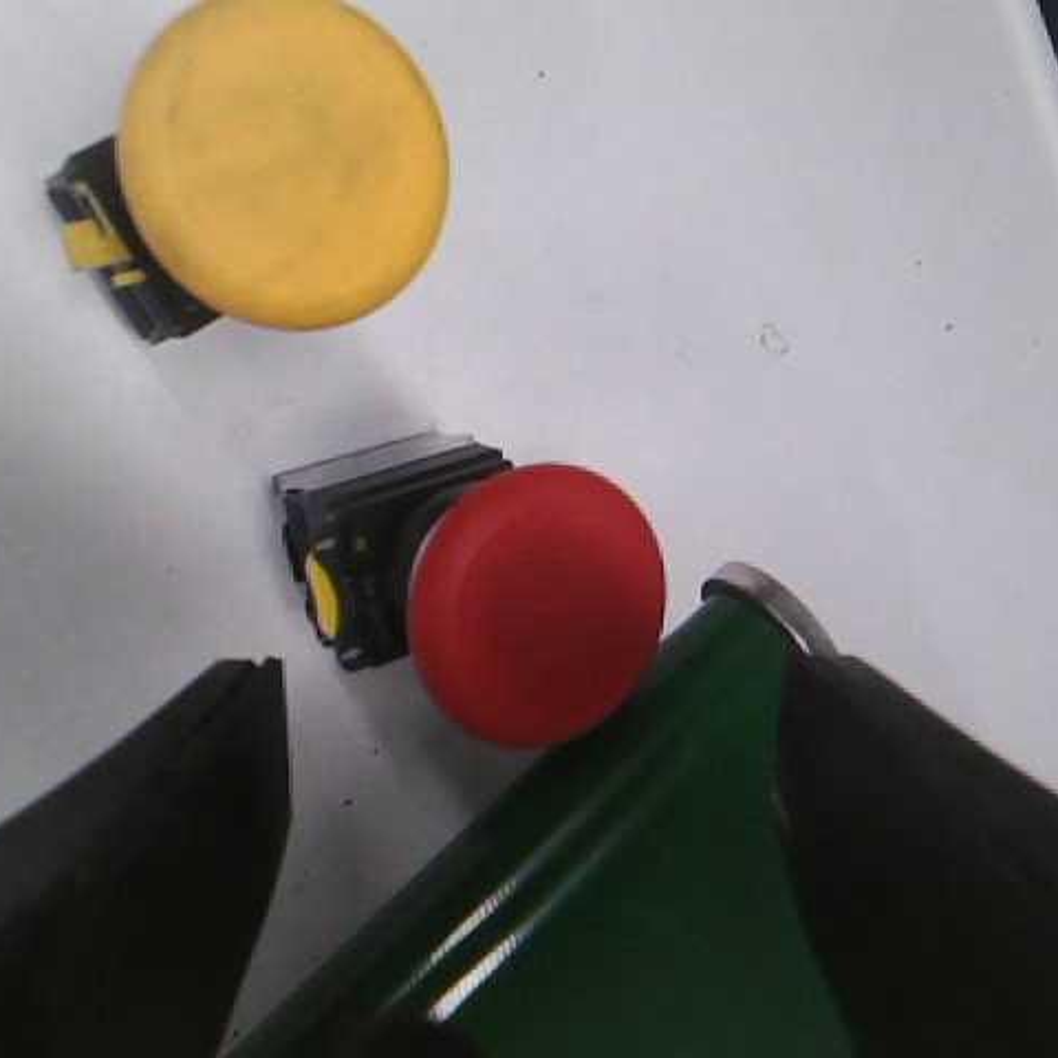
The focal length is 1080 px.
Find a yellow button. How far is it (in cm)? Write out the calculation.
Location: (281, 137)
Edges: (120, 164), (448, 164)
Size in the image = 448 - 120 = 328 px
Physical size: about 3.8 cm
Distance = focal length * physical size / size in the image = 1080 * 3.8 / 328 = 12.5 cm
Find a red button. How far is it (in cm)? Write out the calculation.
Location: (536, 611)
Edges: (536, 466), (536, 743)
Size in the image = 743 - 466 = 277 px
Physical size: about 3.7 cm
Distance = focal length * physical size / size in the image = 1080 * 3.7 / 277 = 14.4 cm
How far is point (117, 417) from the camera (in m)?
0.19
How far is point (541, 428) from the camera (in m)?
0.23
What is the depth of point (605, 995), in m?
0.16
